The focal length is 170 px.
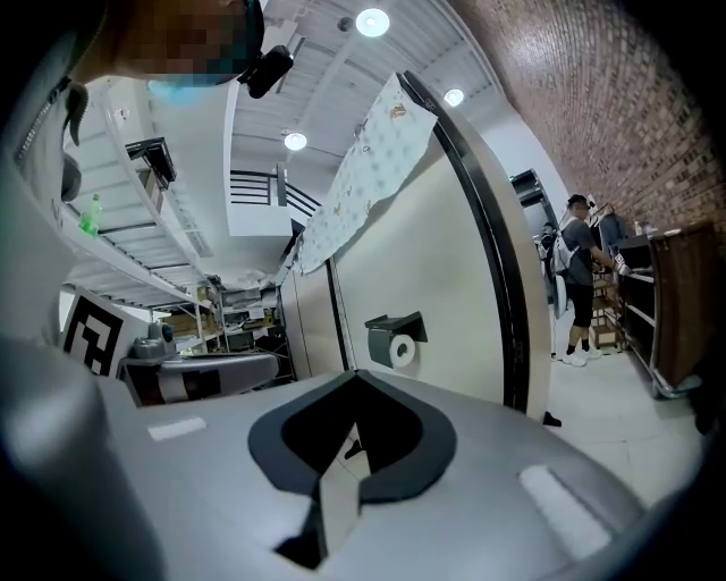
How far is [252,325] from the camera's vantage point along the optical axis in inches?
117.24

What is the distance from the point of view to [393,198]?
0.51 metres

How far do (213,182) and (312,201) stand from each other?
223.8cm

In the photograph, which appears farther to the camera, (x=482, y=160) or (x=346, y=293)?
(x=346, y=293)

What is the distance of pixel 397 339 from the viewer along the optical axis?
0.46 metres

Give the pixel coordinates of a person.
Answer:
(582, 272)

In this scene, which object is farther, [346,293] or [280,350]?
[280,350]

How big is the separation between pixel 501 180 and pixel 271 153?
5.46 m

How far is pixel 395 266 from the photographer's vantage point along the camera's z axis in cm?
55.8

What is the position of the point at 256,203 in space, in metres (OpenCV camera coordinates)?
(-1.899, -1.526, 2.731)

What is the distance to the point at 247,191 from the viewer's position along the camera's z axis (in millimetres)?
2659

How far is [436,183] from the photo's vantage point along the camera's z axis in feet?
1.20

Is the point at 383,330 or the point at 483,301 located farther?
the point at 383,330

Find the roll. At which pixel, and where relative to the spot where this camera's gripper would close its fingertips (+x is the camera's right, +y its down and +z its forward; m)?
(401,352), offset (0.125, 0.136, 0.355)

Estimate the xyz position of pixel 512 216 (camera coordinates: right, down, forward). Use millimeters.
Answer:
(296, -135, 253)

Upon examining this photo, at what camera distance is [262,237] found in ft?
8.45

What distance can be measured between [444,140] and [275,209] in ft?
10.36

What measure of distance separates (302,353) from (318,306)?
0.91 metres

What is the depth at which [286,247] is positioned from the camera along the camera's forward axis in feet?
10.62
